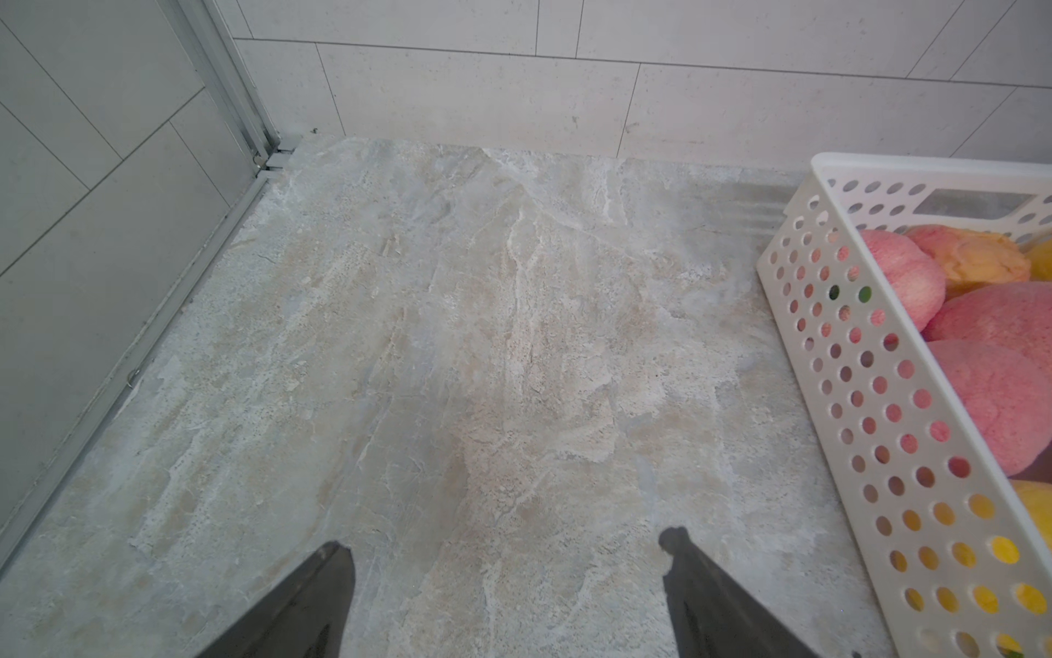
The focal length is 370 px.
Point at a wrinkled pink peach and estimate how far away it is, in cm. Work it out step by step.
Position in the image: (915, 275)
Opposite edges: (889, 231), (936, 311)
Size in pixels = sqrt((936 - 889)^2 + (311 - 231)^2) = 93 px
True size: about 5.2 cm
Depth = focal length * true size / size in pixels = 370 * 5.2 / 93 = 20.7 cm
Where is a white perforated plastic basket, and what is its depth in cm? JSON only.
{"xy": [878, 393], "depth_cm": 19.4}
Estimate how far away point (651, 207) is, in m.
0.331
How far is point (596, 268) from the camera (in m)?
0.294
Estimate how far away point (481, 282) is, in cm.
28.5
